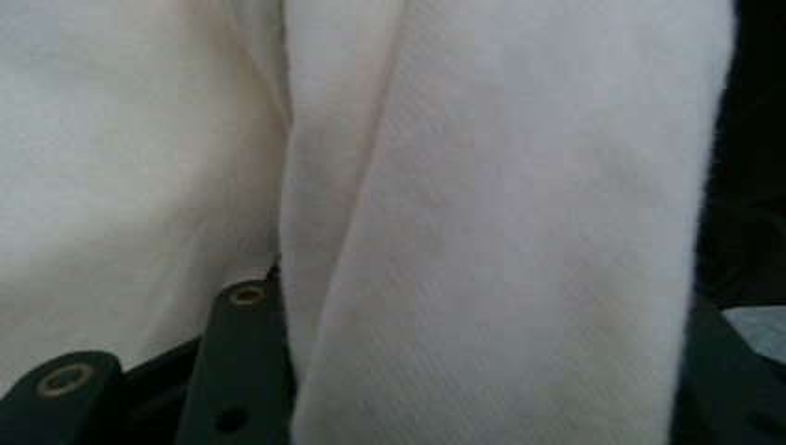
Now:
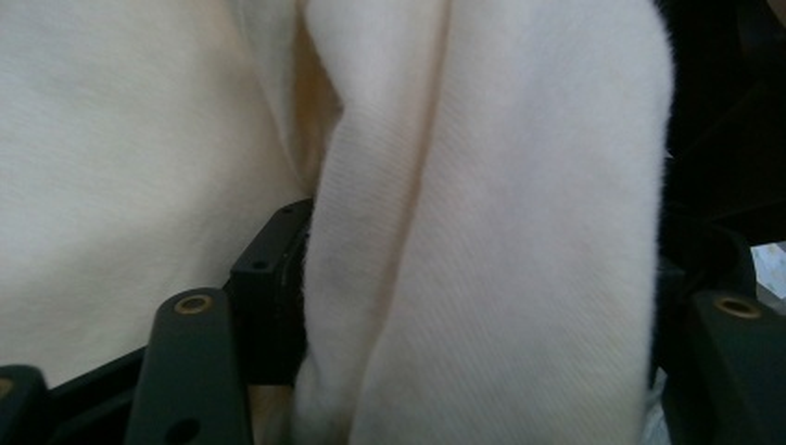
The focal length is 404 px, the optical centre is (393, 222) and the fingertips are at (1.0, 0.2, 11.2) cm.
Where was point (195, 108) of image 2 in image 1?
[189, 84]
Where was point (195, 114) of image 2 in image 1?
[189, 91]
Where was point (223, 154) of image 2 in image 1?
[220, 138]
